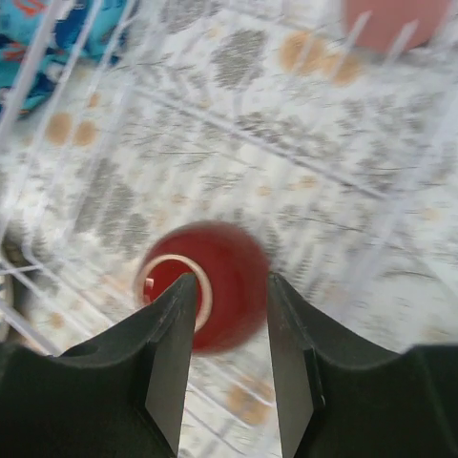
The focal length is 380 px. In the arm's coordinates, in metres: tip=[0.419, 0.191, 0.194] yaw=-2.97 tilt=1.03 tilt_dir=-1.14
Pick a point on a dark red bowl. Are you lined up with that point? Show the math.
Dark red bowl: pixel (228, 262)
Going straight down, the gripper lands at: (319, 277)
Gap right in the picture: about -0.050 m
Gap up in the picture: about 0.010 m
Picture right, in the arm's axes = (cos(yaw), sin(yaw)) = (cos(-2.97), sin(-2.97)) = (-0.985, -0.171)
Picture up, in the arm's axes = (-sin(yaw), cos(yaw)) = (0.171, -0.985)
Move = gap right * picture right + gap up * picture up = -0.050 * (-0.985, -0.171) + 0.010 * (0.171, -0.985) = (0.051, -0.001) m
New position = tip + move = (0.419, 0.191) + (0.051, -0.001) = (0.470, 0.190) m
Length of the move = sqrt(0.051^2 + (-0.001)^2) = 0.051 m
Lined up (within 0.02 m)? 0.051 >= 0.02, so no
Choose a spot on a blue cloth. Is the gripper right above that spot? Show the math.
Blue cloth: pixel (6, 24)
Going straight down, the gripper lands at: (319, 277)
Gap right in the picture: about -0.312 m
Gap up in the picture: about 0.266 m
Picture right, in the arm's axes = (cos(yaw), sin(yaw)) = (cos(-2.97), sin(-2.97)) = (-0.985, -0.171)
Picture up, in the arm's axes = (-sin(yaw), cos(yaw)) = (0.171, -0.985)
Move = gap right * picture right + gap up * picture up = -0.312 * (-0.985, -0.171) + 0.266 * (0.171, -0.985) = (0.353, -0.209) m
New position = tip + move = (0.419, 0.191) + (0.353, -0.209) = (0.772, -0.018) m
Length of the move = sqrt(0.353^2 + (-0.209)^2) = 0.410 m
Lined up (within 0.02 m)? 0.410 >= 0.02, so no
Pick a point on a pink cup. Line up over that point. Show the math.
Pink cup: pixel (391, 14)
Going straight down, the gripper lands at: (319, 277)
Gap right in the picture: about 0.065 m
Gap up in the picture: about 0.193 m
Picture right, in the arm's axes = (cos(yaw), sin(yaw)) = (cos(-2.97), sin(-2.97)) = (-0.985, -0.171)
Picture up, in the arm's axes = (-sin(yaw), cos(yaw)) = (0.171, -0.985)
Move = gap right * picture right + gap up * picture up = 0.065 * (-0.985, -0.171) + 0.193 * (0.171, -0.985) = (-0.031, -0.201) m
New position = tip + move = (0.419, 0.191) + (-0.031, -0.201) = (0.388, -0.010) m
Length of the move = sqrt((-0.031)^2 + (-0.201)^2) = 0.203 m
Lined up before moving (within 0.02 m)? 0.203 >= 0.02, so no
